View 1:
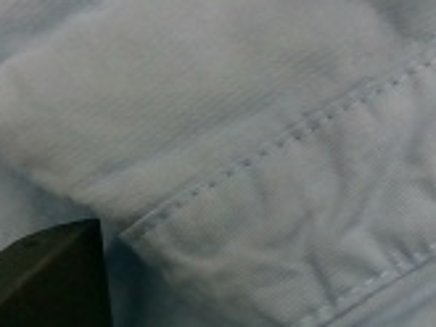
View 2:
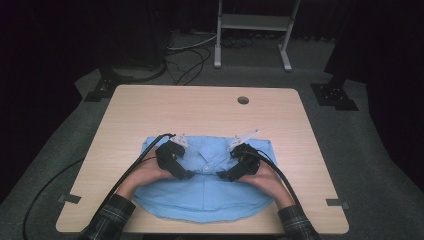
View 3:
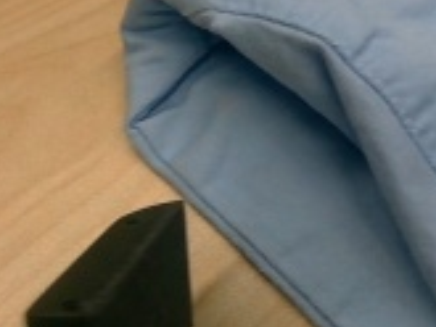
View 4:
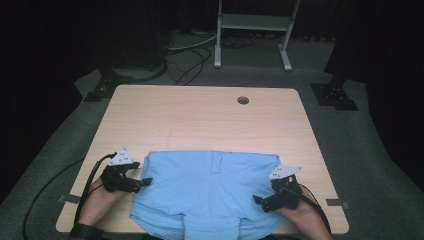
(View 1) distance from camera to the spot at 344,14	83 mm
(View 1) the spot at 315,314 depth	71 mm
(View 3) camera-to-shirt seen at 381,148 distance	89 mm
